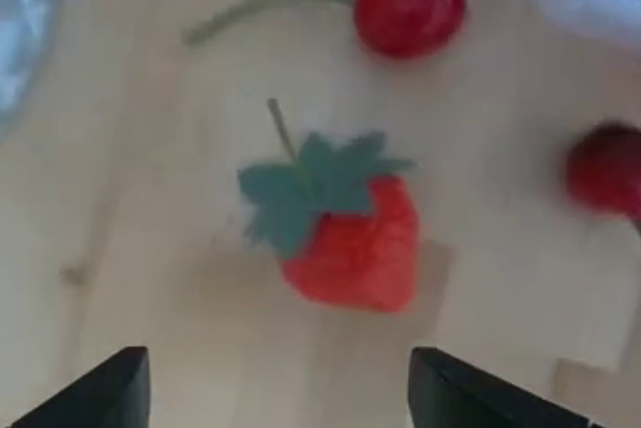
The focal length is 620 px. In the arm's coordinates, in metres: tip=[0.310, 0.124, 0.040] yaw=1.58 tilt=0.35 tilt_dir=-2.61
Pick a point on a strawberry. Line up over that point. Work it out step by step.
Strawberry: pixel (335, 220)
Going straight down, the gripper lands at: (314, 331)
Offset right in the image ≈ 0.005 m
Offset up in the image ≈ 0.027 m
Image right, in the arm's axes = (cos(yaw), sin(yaw)) = (cos(1.58), sin(1.58)) = (-0.009, 1.000)
Image up, in the arm's axes = (-sin(yaw), cos(yaw)) = (-1.000, -0.009)
Move = offset right × image right + offset up × image up = 0.005 × (-0.009, 1.000) + 0.027 × (-1.000, -0.009) = (-0.027, 0.005) m
Target = tip + move = (0.310, 0.124) + (-0.027, 0.005) = (0.283, 0.129) m
Length of the move = √((-0.027)² + 0.005²) = 0.027 m
Lined up already (within 0.02 m)? 0.027 ≥ 0.02, so no
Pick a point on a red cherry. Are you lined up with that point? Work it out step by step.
Red cherry: pixel (411, 6)
Going straight down, the gripper lands at: (314, 331)
Offset right in the image ≈ 0.021 m
Offset up in the image ≈ 0.072 m
Image right, in the arm's axes = (cos(yaw), sin(yaw)) = (cos(1.58), sin(1.58)) = (-0.009, 1.000)
Image up, in the arm's axes = (-sin(yaw), cos(yaw)) = (-1.000, -0.009)
Move = offset right × image right + offset up × image up = 0.021 × (-0.009, 1.000) + 0.072 × (-1.000, -0.009) = (-0.072, 0.020) m
Target = tip + move = (0.310, 0.124) + (-0.072, 0.020) = (0.238, 0.144) m
Length of the move = √((-0.072)² + 0.020²) = 0.075 m
Lined up (within 0.02 m)? 0.075 ≥ 0.02, so no
